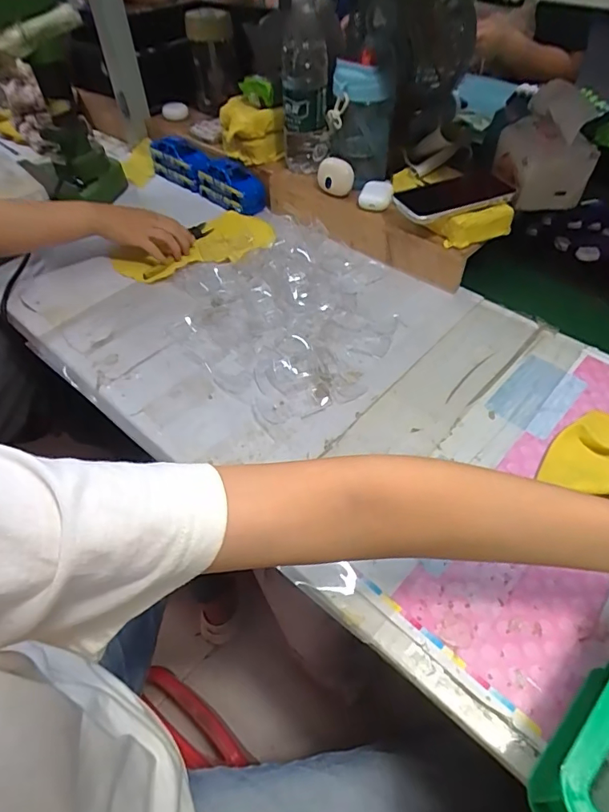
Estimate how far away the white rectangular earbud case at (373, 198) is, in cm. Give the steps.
Endpoints: (358, 196), (392, 196)
Actual size ≈ 5.0 cm
Size in pixels = 392 − 358 = 34 px
Focal length ≈ 480 px
Depth = focal length × actual size / size in pixels = 480 × 5.0 / 34 = 70.6 cm
